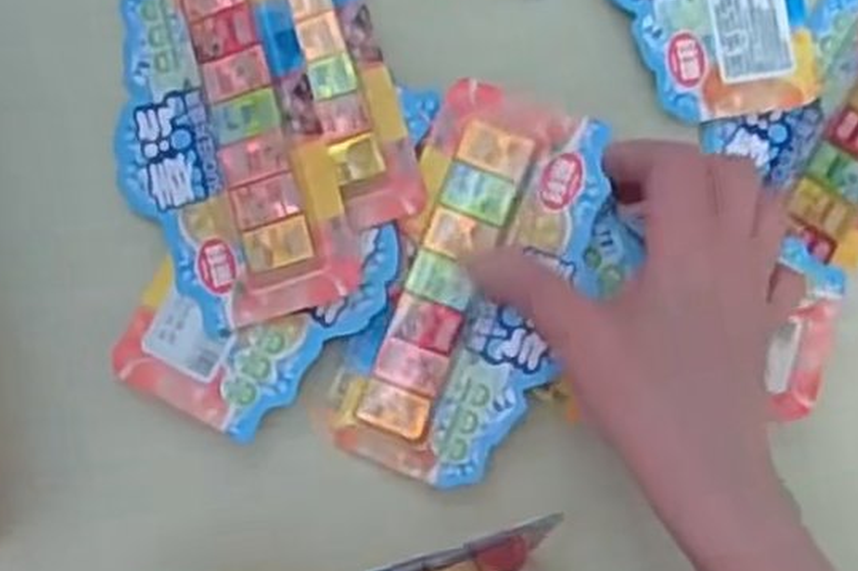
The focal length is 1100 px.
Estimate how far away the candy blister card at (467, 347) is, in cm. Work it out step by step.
Edge pixels: (542, 110), (408, 478)
Real size ≈ 14.7 cm
Apparent size = sqrt((542 - 408)^2 + (478 - 110)^2) = 392 px
Distance from the camera = focal length * real size / apparent size = 1100 * 14.7 / 392 = 41.2 cm
